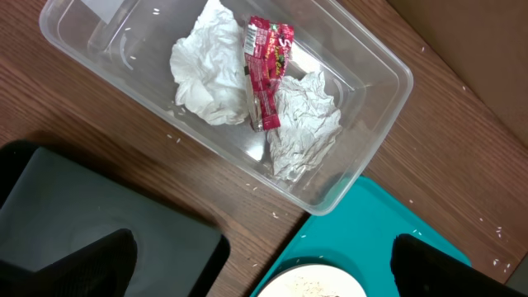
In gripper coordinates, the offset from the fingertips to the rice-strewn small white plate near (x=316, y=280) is 76 millimetres to the right, 272 millimetres down and 197 millimetres forward.
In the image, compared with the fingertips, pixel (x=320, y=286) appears lower.
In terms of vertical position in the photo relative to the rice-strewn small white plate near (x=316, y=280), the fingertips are further up.
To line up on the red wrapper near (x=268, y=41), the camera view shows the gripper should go up.
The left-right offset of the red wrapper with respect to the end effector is 4 millimetres to the right.
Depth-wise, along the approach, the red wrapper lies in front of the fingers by 278 millimetres.
